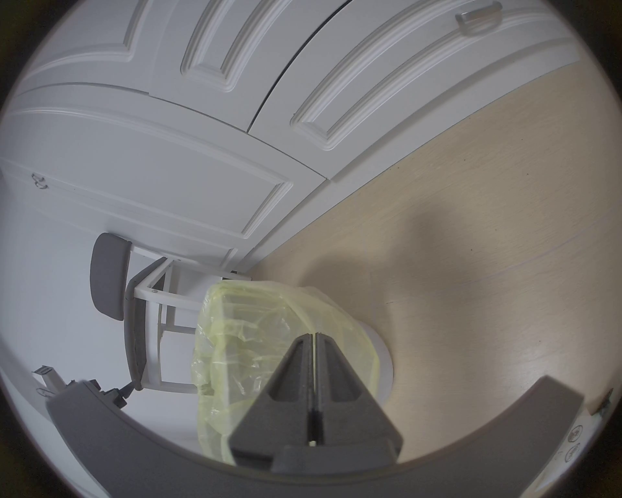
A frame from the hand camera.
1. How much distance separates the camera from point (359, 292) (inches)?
12 in.
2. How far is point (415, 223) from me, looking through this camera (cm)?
25 cm.
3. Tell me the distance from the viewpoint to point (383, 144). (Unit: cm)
26 cm.
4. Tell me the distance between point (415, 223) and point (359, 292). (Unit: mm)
159 mm.
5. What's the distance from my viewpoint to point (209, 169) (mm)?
290 mm.
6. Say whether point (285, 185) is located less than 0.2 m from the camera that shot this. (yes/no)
No.
